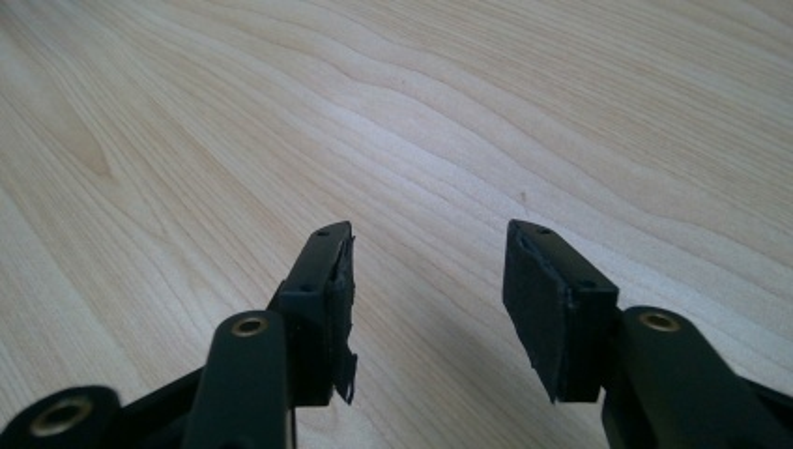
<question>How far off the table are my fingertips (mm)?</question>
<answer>34 mm</answer>
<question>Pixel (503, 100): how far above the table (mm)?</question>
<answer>0 mm</answer>
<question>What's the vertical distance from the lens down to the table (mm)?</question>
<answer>140 mm</answer>
